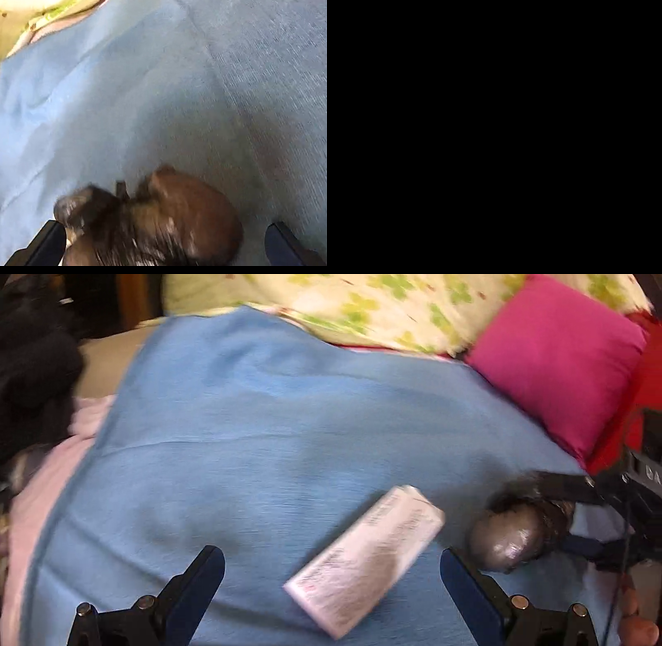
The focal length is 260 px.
foreground pick, the crumpled dark plastic wad @ (151, 234) vs the spot at pixel (71, 20) = crumpled dark plastic wad @ (151, 234)
measured depth of the spot at pixel (216, 84) (inches) = 6.5
farthest of the spot at pixel (237, 243) and the spot at pixel (5, 66) = spot at pixel (5, 66)
